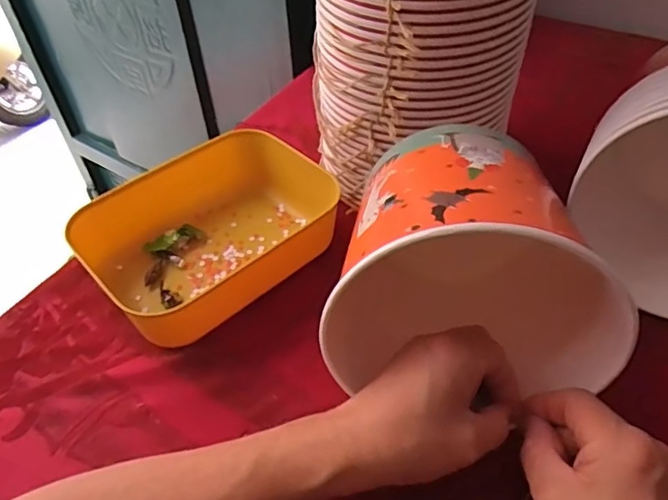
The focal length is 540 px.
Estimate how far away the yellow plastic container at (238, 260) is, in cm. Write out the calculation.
Endpoints: (107, 295), (311, 160)
Physical span ~ 19.6 cm
Span in pixels = sqrt((311 - 107)**2 + (295 - 160)**2) = 245 px
Depth = focal length * physical span / span in pixels = 540 * 19.6 / 245 = 43.2 cm
